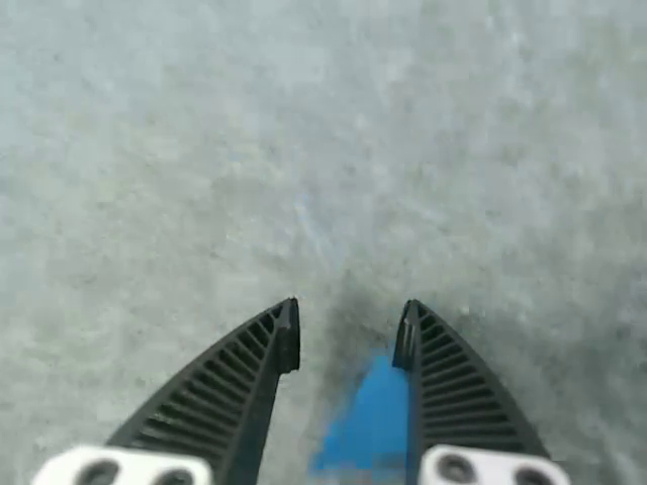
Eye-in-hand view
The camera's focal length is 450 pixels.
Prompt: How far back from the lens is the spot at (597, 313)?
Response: ~11.5 centimeters.

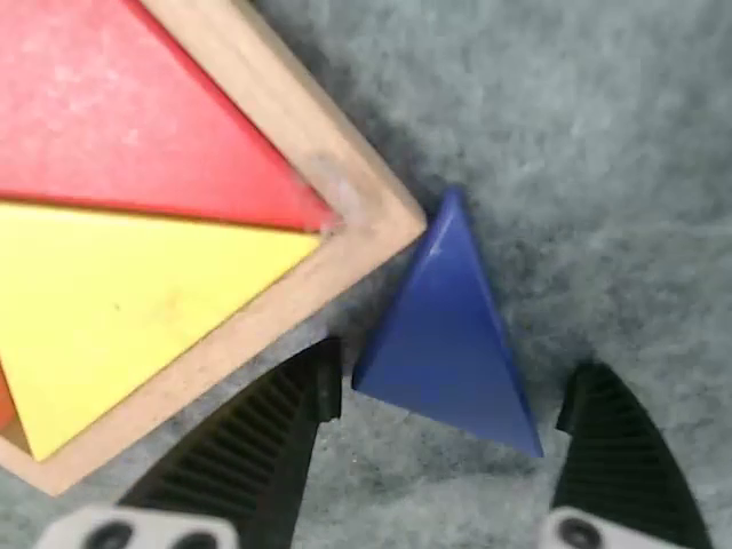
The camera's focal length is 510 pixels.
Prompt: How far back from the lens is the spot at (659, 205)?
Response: ~9.5 centimeters.

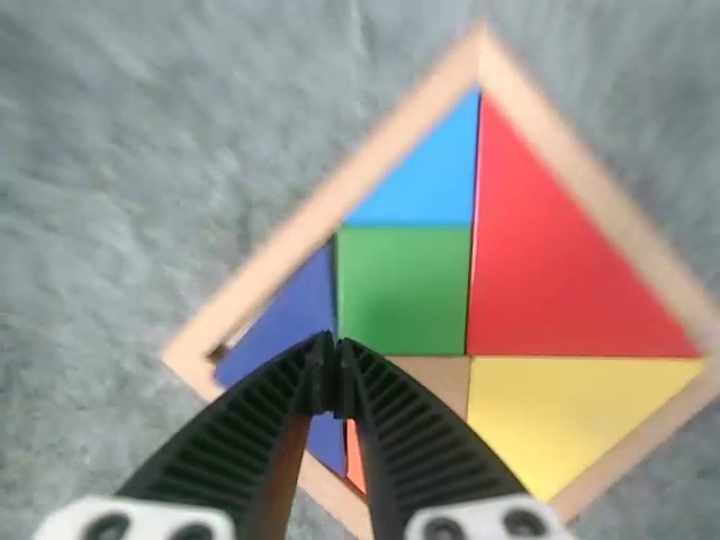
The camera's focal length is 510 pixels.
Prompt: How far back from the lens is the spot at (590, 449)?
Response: ~15.0 centimeters.

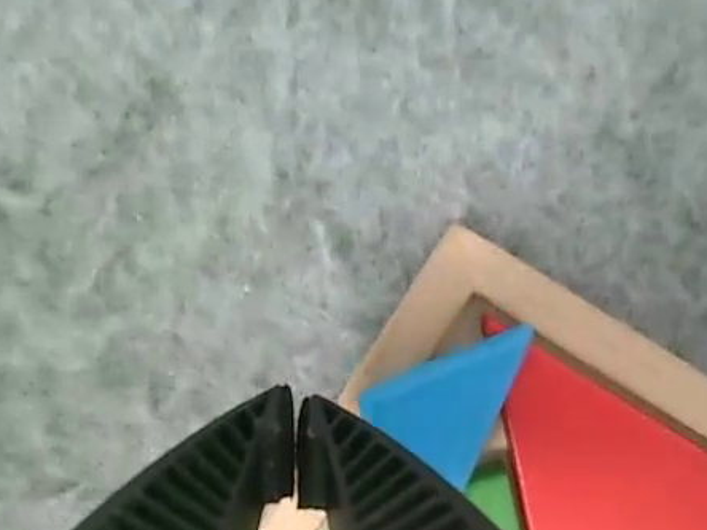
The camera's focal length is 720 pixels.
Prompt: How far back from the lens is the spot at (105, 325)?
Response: ~15.1 centimeters.

